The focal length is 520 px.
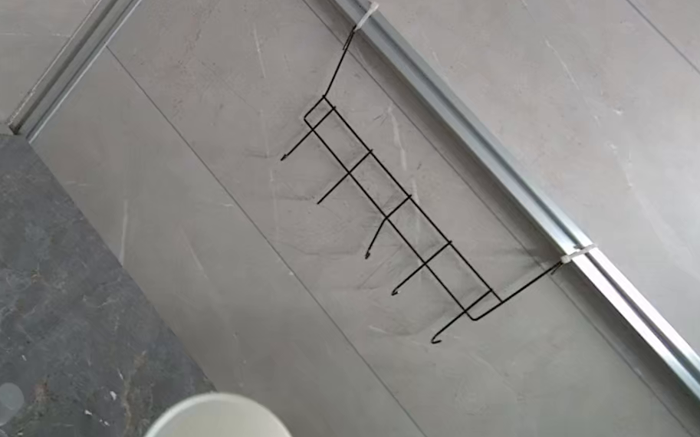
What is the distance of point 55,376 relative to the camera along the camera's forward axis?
47.9 centimetres

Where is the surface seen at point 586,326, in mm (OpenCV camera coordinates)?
(278, 125, 732)

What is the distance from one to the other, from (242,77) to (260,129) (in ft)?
0.25

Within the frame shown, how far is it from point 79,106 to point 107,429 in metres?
0.48

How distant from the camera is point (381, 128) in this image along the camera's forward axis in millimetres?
721

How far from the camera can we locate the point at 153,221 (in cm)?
76.5

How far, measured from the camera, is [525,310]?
28.94 inches

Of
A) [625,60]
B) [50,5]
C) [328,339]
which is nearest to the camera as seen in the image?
[50,5]

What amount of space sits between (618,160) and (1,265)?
2.398 feet

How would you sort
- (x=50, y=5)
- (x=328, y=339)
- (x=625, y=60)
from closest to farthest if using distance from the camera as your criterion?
1. (x=50, y=5)
2. (x=625, y=60)
3. (x=328, y=339)

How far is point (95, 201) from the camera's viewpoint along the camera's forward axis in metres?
0.76

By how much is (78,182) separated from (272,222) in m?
0.33

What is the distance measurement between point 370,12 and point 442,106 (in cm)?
14.3

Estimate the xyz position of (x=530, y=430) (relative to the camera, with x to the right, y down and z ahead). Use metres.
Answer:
(0.222, 0.259, 0.756)

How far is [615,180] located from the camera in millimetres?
712

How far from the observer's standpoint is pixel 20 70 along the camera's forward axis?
0.65 m

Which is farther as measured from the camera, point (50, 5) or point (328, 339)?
point (328, 339)

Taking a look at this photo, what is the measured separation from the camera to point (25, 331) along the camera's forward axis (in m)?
0.48

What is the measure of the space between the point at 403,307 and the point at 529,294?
0.15 metres

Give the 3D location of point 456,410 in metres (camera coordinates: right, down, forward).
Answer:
(0.133, 0.244, 0.761)

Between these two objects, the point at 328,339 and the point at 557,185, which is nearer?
the point at 557,185

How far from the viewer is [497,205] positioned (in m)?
0.72

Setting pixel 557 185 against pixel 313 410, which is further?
pixel 313 410
